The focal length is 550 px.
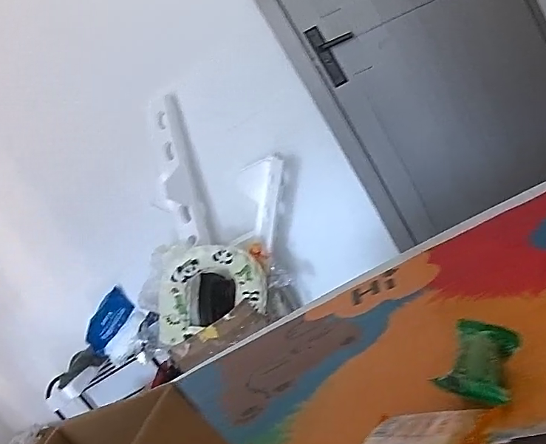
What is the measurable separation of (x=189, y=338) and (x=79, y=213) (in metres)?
0.726

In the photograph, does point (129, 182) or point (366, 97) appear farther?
point (129, 182)

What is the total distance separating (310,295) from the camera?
210.4 cm

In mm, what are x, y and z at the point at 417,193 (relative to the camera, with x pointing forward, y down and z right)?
(1951, -111, 515)

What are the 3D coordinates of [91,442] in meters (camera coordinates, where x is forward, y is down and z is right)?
(0.405, 0.168, -0.153)

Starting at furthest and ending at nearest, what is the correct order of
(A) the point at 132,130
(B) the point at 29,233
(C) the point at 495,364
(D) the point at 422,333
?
(B) the point at 29,233
(A) the point at 132,130
(D) the point at 422,333
(C) the point at 495,364

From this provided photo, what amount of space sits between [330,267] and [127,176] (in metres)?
0.854

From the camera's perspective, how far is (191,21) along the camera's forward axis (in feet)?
6.212

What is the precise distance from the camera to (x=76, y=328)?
7.550 feet

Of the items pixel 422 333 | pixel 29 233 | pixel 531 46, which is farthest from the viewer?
pixel 29 233

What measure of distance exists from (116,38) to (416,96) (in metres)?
1.111

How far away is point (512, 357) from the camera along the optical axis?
0.327m

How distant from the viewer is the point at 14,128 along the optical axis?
2086 mm

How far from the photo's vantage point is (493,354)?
0.302m

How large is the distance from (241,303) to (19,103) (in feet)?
4.057

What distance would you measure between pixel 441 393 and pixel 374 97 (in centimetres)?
165.3

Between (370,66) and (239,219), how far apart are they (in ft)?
2.360

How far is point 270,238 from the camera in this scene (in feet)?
6.357

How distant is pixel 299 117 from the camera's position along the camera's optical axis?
76.08 inches

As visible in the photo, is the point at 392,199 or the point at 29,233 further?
the point at 29,233

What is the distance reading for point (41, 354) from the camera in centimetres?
237.7

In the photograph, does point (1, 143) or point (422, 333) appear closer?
point (422, 333)

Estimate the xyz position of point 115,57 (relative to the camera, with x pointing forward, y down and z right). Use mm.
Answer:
(1958, -626, -601)
